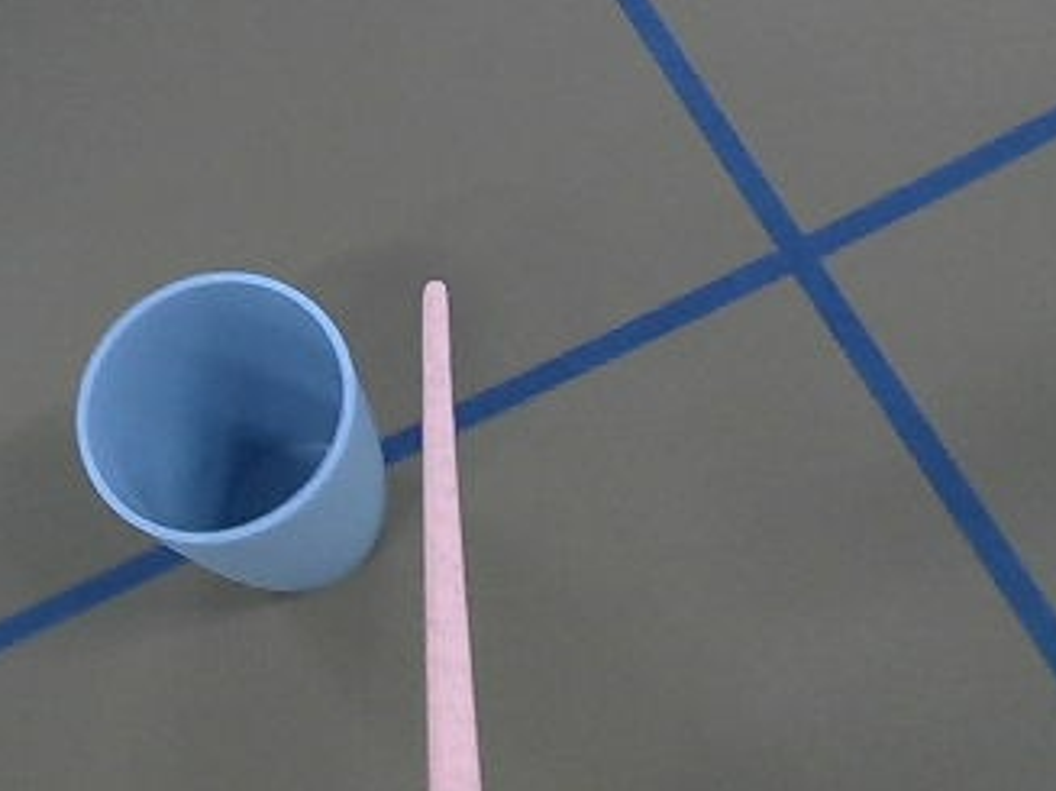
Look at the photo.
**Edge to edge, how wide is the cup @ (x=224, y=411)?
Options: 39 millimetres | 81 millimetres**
81 millimetres

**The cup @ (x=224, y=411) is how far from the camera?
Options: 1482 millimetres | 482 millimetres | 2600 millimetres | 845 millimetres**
482 millimetres

